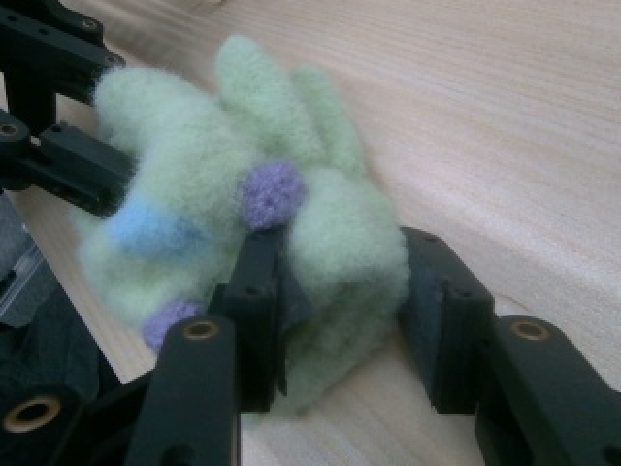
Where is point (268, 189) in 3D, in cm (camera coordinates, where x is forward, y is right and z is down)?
(8.8, -0.9, -0.9)

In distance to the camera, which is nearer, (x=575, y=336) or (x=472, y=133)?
(x=575, y=336)

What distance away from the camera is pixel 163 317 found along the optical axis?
0.297 ft

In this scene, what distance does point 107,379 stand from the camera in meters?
0.247

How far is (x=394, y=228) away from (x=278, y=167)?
0.093 ft

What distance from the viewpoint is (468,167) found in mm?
120

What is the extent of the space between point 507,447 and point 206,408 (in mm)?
46

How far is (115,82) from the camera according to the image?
0.360 feet

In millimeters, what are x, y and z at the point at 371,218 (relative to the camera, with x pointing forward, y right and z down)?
(89, 13, -3)

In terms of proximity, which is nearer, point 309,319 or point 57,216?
point 309,319

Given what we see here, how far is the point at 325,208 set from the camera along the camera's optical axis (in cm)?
8.8

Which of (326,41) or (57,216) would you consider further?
(57,216)

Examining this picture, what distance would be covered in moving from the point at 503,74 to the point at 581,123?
0.089ft

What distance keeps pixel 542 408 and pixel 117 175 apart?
0.330 ft

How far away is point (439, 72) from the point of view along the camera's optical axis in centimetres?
13.6

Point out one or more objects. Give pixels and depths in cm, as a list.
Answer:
- toy [200, 146]: 10.4 cm

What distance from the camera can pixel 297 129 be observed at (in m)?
0.101

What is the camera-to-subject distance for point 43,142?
105mm
